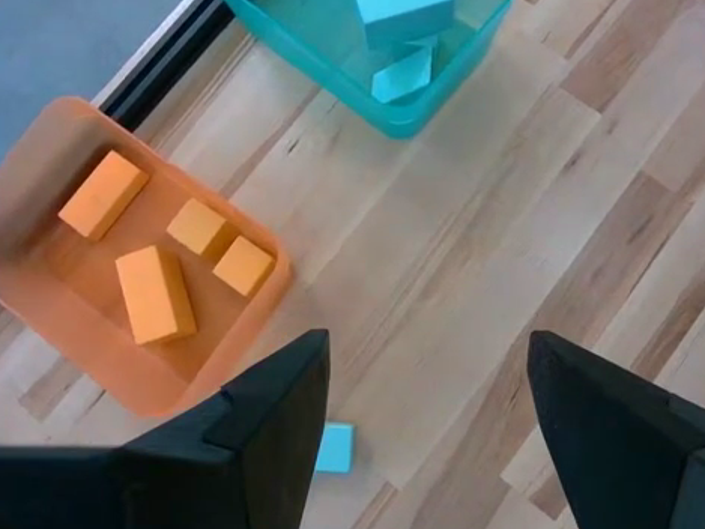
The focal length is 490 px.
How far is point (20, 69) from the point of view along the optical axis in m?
1.43

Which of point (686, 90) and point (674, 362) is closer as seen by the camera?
point (674, 362)

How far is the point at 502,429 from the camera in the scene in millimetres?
310

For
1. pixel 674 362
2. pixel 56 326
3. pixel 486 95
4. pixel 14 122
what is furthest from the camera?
pixel 14 122

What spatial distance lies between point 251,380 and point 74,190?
35.1 cm

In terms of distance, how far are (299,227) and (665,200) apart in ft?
0.84

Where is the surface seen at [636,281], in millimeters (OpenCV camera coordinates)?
(192, 12, 313)

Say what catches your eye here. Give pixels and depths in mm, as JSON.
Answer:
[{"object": "orange bin", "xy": [14, 236], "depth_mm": 354}]

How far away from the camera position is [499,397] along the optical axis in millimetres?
313

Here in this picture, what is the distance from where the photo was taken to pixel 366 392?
1.069ft

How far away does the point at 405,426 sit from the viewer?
0.32 metres

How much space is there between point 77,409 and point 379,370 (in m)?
0.21

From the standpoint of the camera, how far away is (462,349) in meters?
0.32

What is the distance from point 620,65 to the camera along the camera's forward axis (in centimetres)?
34.1

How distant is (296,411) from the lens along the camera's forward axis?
3.22 inches

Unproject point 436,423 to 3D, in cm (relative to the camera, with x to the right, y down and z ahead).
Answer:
(5.6, 10.4, 31.6)

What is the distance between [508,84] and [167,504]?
36.5 centimetres

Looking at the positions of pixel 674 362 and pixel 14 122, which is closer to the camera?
pixel 674 362
